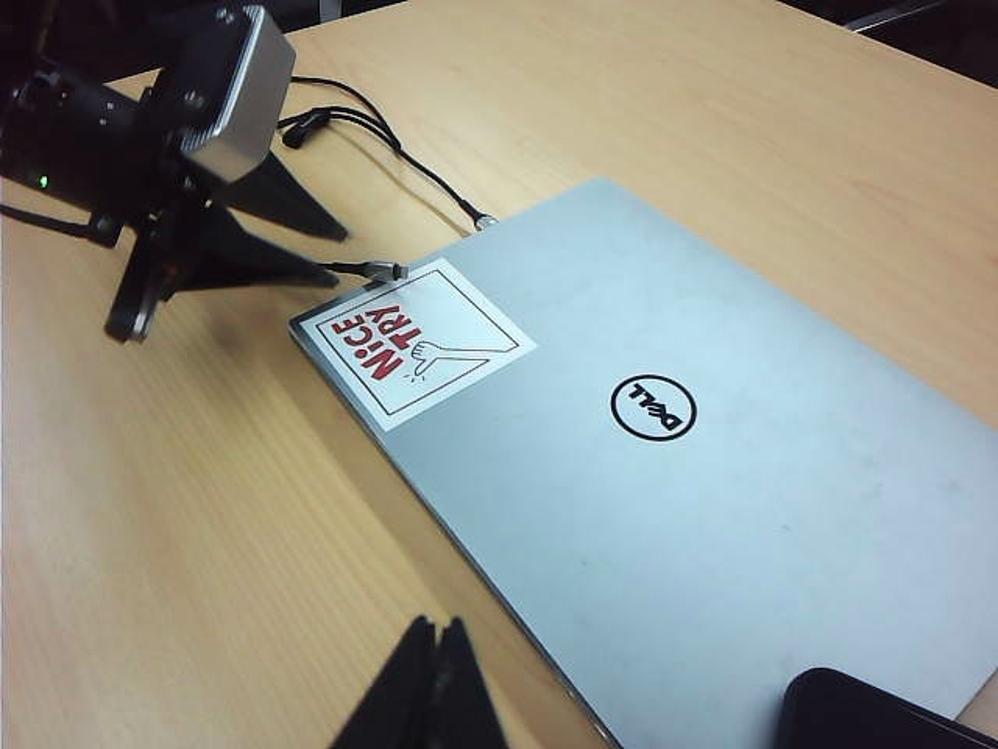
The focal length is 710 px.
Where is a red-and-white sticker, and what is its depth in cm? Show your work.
Position in the image: (417, 339)
Edge pixels: (342, 378), (484, 297)
Apparent span = sqrt((484 - 342)^2 + (378 - 297)^2) = 163 px
Actual span: about 8.9 cm
Distance from the camera = focal length * actual span / apparent span = 710 * 8.9 / 163 = 38.8 cm
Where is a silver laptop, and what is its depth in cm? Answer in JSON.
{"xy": [714, 503], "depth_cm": 30.0}
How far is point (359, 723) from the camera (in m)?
0.08
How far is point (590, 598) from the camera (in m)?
0.27
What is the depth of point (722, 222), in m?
0.47
